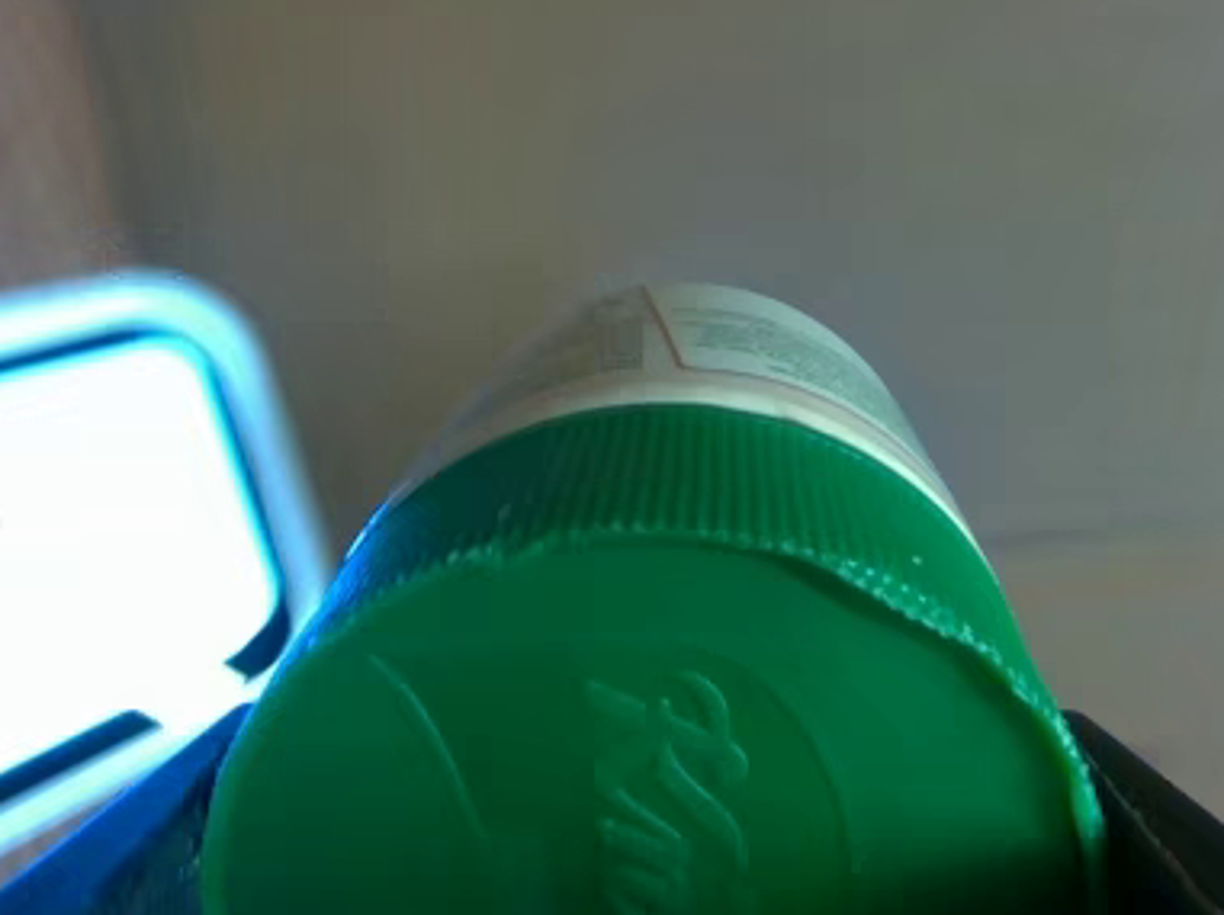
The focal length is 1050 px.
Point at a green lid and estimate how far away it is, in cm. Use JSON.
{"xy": [656, 730], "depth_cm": 6.9}
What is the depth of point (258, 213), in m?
0.284
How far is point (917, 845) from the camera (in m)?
0.071
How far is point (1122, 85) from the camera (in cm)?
19.3
